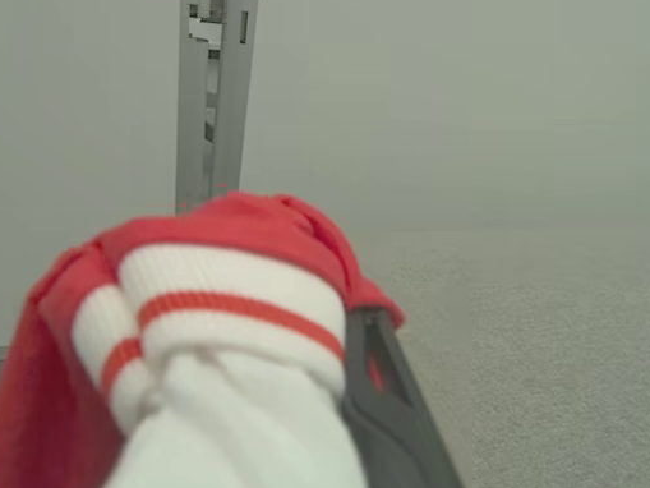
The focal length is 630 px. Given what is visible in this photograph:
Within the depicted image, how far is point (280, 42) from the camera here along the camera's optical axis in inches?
28.76

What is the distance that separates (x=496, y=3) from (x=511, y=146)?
205 mm

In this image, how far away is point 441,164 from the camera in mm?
886

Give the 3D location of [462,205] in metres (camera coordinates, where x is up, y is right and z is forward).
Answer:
(0.057, 0.204, 0.935)

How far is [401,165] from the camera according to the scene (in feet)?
2.840

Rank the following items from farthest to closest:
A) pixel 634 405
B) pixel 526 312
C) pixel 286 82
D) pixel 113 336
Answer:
pixel 286 82
pixel 526 312
pixel 634 405
pixel 113 336

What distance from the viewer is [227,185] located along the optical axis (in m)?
0.769

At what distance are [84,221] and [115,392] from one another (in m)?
0.709

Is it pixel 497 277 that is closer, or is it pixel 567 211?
pixel 497 277

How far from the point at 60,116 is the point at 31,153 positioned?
54 millimetres

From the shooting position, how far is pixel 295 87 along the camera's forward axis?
2.496ft

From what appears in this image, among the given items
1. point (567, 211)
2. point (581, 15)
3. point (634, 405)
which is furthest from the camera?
point (567, 211)

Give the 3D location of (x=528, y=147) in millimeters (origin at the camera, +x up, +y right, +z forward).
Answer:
(140, 296, 924)

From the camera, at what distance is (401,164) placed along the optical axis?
0.864 m

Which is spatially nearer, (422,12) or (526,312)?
(526,312)

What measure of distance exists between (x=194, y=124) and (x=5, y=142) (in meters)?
0.207

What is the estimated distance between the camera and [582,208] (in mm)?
1017

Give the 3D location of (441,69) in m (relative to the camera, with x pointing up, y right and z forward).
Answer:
(0.225, 0.150, 0.817)

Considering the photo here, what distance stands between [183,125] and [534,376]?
0.507 metres

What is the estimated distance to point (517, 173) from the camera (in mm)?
941

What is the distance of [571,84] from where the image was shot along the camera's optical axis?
2.937ft

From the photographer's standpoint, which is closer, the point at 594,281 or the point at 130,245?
the point at 130,245

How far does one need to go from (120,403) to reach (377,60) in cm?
75.0
